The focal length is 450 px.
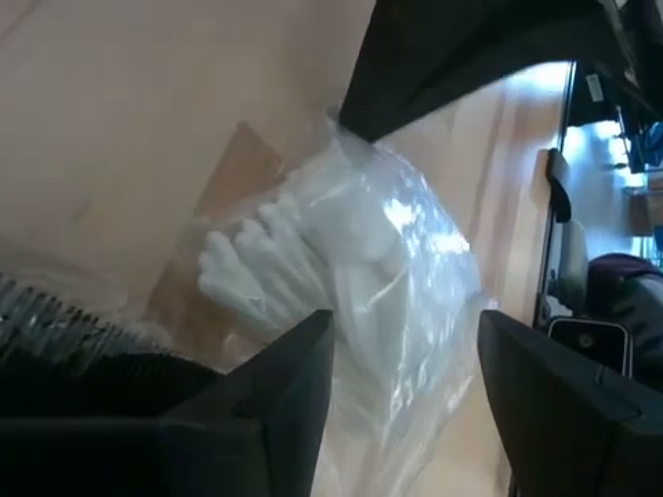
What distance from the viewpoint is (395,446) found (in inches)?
5.93

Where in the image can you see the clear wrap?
(391,290)

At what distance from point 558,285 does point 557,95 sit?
0.14 m

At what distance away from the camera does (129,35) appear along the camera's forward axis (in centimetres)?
9.3

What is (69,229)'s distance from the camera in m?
0.09

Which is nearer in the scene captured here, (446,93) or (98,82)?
(98,82)

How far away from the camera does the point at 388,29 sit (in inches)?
5.26

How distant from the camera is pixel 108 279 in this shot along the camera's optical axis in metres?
0.09

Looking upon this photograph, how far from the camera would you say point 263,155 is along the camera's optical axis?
0.12 m

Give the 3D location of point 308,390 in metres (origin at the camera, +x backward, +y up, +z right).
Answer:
(-0.078, -0.024, -0.004)

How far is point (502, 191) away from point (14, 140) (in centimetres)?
20.7

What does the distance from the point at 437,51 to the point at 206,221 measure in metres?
0.09

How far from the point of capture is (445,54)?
0.450 ft

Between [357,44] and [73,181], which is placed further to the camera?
[357,44]

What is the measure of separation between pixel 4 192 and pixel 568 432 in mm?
98

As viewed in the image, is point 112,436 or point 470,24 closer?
point 112,436

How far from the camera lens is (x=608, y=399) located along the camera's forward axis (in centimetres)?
6.0

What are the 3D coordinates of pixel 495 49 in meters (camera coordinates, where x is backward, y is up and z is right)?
(-0.132, 0.061, 0.050)
